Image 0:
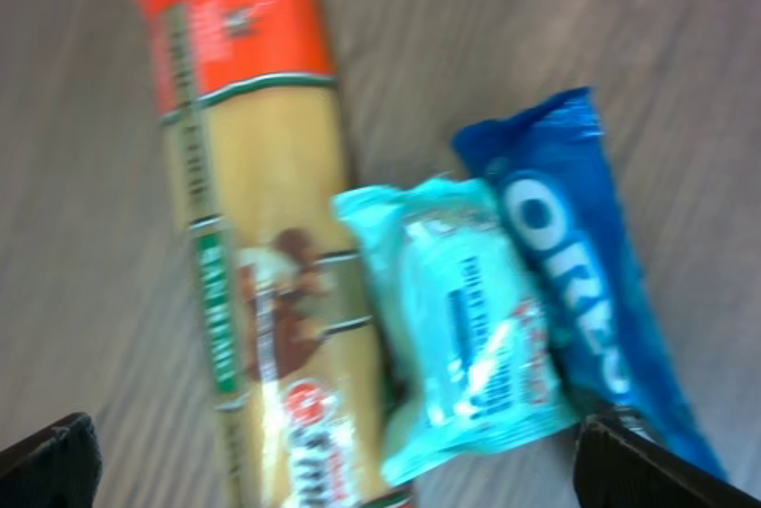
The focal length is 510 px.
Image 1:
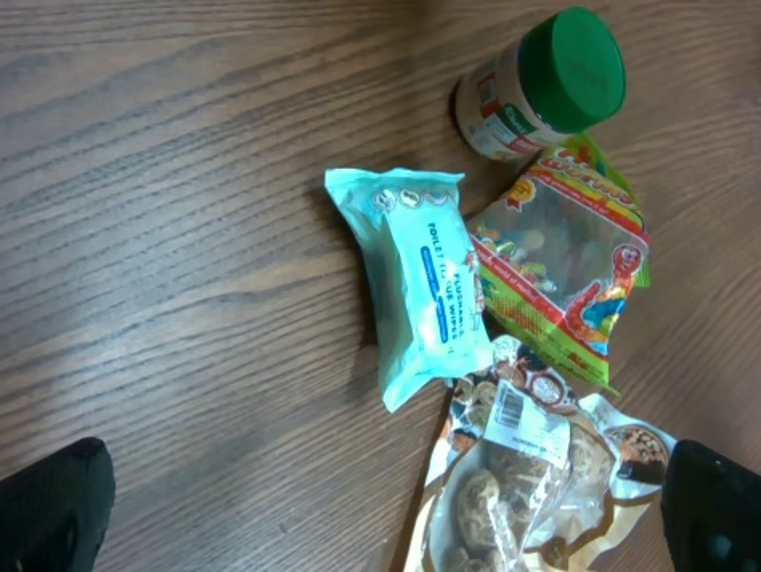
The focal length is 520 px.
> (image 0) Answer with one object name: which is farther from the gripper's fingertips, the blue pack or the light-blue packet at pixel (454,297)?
the blue pack
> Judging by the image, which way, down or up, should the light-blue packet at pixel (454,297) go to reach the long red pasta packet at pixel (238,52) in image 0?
up
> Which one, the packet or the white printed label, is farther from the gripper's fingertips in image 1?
the white printed label
